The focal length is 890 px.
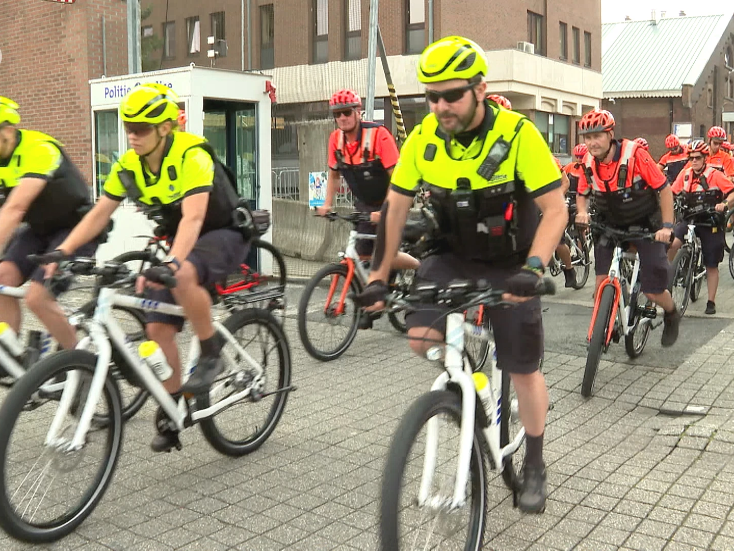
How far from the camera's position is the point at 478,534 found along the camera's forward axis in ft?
10.6

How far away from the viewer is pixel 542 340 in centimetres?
364

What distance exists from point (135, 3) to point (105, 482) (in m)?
10.0

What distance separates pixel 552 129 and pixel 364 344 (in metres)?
31.0

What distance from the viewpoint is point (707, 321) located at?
8952 mm

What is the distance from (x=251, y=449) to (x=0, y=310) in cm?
162

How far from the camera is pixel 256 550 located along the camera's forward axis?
3645mm

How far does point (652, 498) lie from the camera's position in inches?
165

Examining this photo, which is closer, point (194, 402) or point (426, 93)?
point (426, 93)

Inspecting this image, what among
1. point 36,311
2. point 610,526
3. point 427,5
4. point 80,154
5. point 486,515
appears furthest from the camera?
point 427,5

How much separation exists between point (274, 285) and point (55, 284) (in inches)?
147

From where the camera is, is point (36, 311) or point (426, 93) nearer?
point (426, 93)

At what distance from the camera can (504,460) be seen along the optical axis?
3.72m

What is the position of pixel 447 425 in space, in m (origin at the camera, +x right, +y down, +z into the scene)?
(0.28, 0.52, 3.07)

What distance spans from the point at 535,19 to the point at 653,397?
32.7m

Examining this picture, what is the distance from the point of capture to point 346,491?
4.31m

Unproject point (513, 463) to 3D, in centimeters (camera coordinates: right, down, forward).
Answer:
(64, 82, 387)

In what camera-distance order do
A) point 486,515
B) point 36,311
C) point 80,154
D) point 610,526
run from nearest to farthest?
point 486,515 → point 610,526 → point 36,311 → point 80,154

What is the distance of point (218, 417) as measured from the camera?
509cm

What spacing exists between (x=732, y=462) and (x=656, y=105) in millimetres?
47064

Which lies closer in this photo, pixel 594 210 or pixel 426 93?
pixel 426 93

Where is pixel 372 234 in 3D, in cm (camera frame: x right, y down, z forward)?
(5, -34, 743)

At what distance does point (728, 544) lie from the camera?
12.0 feet
